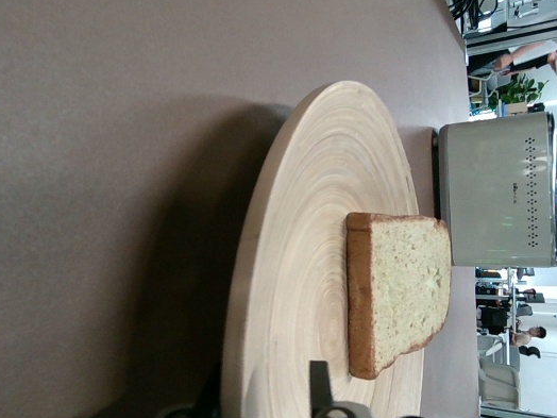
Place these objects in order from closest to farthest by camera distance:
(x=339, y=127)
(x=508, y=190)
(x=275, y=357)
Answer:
1. (x=275, y=357)
2. (x=339, y=127)
3. (x=508, y=190)

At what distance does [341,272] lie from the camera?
0.820 ft

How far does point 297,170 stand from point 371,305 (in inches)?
4.19

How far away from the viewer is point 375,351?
0.823ft

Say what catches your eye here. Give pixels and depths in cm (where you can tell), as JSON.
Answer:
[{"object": "toaster", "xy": [498, 193], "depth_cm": 62.5}, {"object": "bread", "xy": [397, 289], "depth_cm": 27.9}, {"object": "plate", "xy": [275, 289]}]

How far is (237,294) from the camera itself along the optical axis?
0.125 m

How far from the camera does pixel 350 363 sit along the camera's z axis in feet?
0.832

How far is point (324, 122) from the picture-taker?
0.212m

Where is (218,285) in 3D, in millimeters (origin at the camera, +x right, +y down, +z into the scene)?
(-27, 35, 188)

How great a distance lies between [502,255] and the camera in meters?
0.634

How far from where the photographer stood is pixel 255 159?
0.732ft

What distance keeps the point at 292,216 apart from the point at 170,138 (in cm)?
6.5

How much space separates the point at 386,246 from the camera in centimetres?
26.9

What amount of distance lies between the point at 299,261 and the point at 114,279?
0.299ft

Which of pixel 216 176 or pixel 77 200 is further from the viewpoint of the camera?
pixel 216 176

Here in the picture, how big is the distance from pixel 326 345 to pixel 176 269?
0.105 m

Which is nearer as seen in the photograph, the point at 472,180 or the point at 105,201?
the point at 105,201

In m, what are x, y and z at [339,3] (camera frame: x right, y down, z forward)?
(0.051, -0.171, 0.347)
